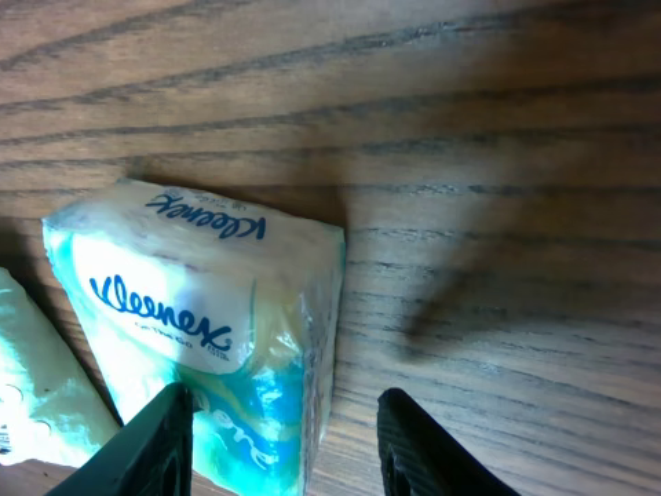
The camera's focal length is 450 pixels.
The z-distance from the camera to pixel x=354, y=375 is 11.2 centimetres.
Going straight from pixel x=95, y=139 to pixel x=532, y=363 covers 10.3 centimetres.
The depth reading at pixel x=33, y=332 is 13.7 centimetres.
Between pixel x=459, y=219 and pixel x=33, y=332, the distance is 13.5 centimetres.
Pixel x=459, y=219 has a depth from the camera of 7.9 centimetres.
